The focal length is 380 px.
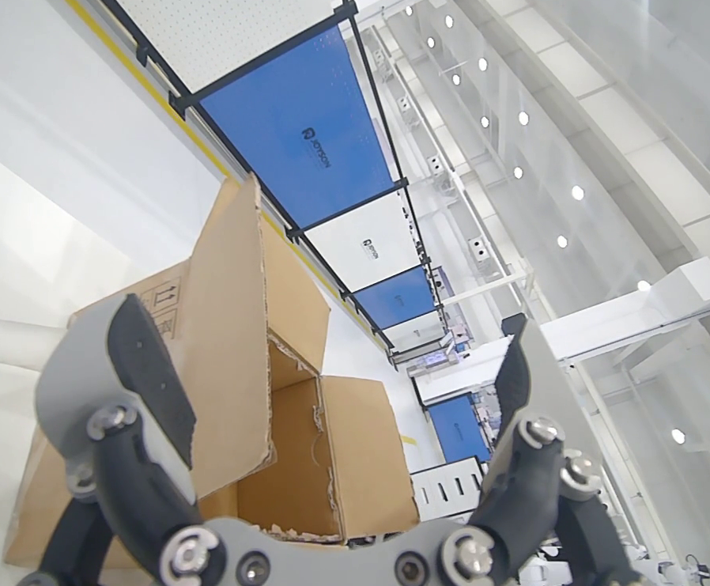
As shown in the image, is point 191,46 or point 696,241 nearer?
point 191,46

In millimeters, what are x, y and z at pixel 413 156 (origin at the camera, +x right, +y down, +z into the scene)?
(1063, -2460, 6964)

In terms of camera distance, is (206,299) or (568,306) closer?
(206,299)

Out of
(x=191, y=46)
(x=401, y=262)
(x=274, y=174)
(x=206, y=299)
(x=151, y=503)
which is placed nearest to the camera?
(x=151, y=503)

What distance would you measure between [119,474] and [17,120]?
1554mm

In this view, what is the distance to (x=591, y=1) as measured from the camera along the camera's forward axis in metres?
5.156

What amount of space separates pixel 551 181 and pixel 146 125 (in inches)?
241.67

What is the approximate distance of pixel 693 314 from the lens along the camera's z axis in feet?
15.676

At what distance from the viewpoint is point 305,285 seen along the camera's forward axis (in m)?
0.593

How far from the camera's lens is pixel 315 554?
0.060m

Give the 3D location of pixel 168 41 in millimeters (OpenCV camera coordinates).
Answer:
(-962, -1303, 1876)

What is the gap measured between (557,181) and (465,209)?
4.787 feet

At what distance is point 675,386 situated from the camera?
5521mm

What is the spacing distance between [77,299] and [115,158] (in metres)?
1.402

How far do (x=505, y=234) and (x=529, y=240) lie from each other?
0.400 meters

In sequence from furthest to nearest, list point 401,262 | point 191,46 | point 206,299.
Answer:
point 401,262, point 191,46, point 206,299

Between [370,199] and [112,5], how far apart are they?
2088mm

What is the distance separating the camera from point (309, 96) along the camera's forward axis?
7.726 feet

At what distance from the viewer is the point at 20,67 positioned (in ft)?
3.818

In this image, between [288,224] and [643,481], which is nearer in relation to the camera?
[288,224]

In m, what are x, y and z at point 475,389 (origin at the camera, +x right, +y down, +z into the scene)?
(1.763, 1.414, 5.586)

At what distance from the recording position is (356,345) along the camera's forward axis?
4256mm

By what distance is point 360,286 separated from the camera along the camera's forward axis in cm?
424.3
